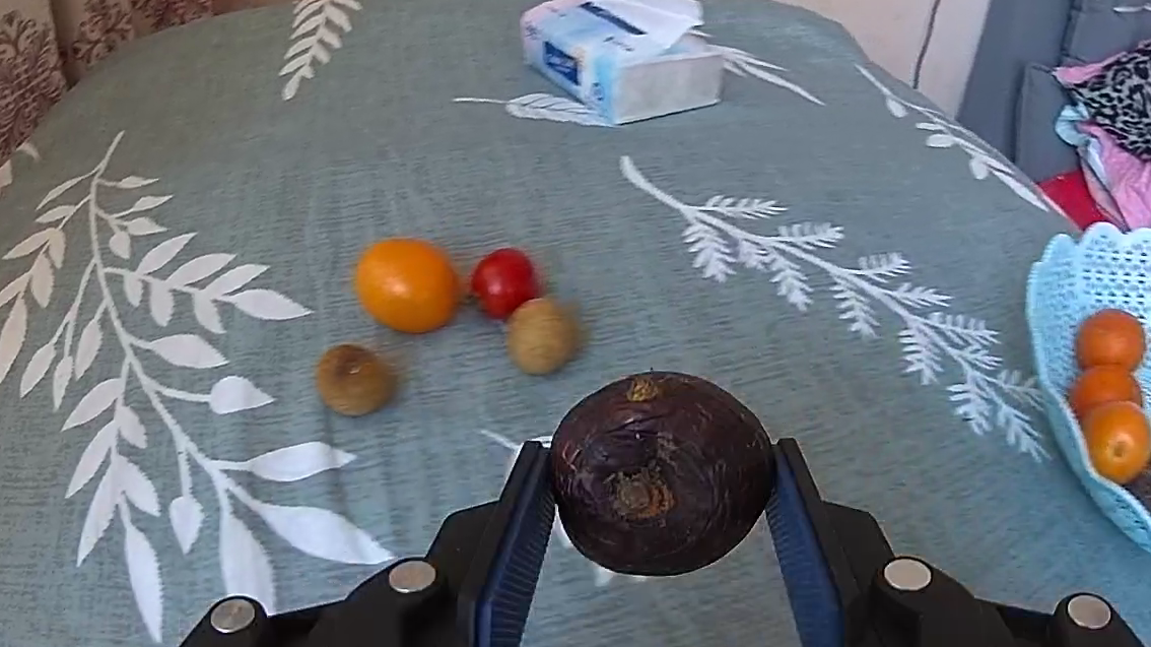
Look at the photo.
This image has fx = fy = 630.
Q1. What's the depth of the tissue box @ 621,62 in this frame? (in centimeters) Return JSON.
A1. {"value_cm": 36.4}

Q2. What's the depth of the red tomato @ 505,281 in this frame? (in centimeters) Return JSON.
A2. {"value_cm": 24.4}

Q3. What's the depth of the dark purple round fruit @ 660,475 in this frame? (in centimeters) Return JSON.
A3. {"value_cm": 10.6}

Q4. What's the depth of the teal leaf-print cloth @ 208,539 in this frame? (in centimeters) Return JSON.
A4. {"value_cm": 15.7}

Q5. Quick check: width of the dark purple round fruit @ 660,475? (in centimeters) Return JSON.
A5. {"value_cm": 4.1}

